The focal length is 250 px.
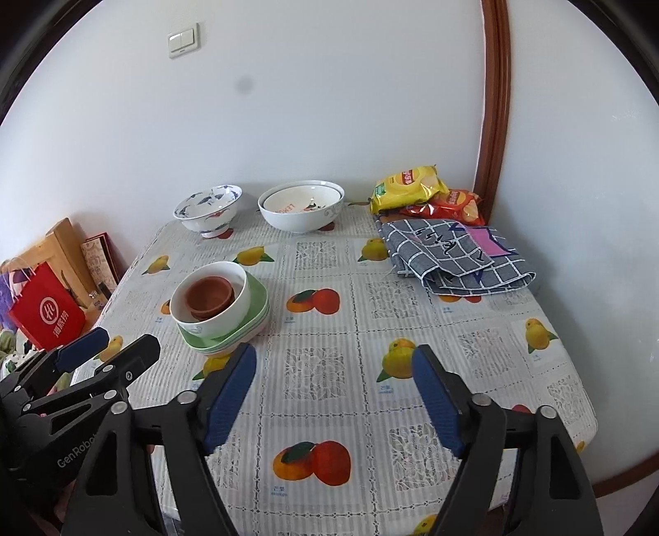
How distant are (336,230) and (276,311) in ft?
0.802

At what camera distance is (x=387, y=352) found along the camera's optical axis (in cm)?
31.3

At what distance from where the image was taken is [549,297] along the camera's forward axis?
1.404 feet

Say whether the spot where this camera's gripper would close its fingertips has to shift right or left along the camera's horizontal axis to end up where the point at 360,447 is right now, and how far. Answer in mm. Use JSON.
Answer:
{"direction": "right", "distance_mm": 28}

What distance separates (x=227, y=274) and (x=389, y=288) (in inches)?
9.80

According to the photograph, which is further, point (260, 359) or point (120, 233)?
point (120, 233)

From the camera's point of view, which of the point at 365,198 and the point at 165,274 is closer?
the point at 165,274

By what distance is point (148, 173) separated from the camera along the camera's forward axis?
533mm

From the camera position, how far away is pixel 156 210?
61.7 cm

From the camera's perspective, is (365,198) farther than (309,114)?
Yes

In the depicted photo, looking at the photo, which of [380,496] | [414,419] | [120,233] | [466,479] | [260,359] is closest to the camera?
[466,479]

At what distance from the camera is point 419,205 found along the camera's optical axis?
0.538 metres

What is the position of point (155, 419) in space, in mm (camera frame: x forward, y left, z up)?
(64, 63, -49)

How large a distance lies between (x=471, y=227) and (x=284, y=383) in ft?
1.499

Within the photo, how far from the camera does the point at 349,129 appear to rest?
53.5cm

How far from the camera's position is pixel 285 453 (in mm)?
224

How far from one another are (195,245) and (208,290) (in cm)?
26.6

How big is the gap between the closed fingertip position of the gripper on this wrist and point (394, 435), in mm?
181

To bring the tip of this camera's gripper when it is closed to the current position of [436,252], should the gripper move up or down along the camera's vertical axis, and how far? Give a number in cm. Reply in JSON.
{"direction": "up", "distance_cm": 8.7}

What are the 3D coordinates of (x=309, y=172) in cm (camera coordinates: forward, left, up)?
(60.9, 6.3, 27.7)

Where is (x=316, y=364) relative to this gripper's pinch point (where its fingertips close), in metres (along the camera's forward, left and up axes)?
(0.175, 0.023, -0.068)

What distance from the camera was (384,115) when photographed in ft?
1.673

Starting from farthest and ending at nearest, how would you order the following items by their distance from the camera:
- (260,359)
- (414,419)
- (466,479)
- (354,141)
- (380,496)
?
(354,141)
(260,359)
(414,419)
(380,496)
(466,479)

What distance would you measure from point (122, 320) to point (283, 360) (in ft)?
1.104

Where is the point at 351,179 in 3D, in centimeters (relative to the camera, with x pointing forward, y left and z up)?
(63.2, -4.8, 26.6)

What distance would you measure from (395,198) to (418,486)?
1.710 ft

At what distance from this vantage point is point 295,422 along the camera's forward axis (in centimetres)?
25.1
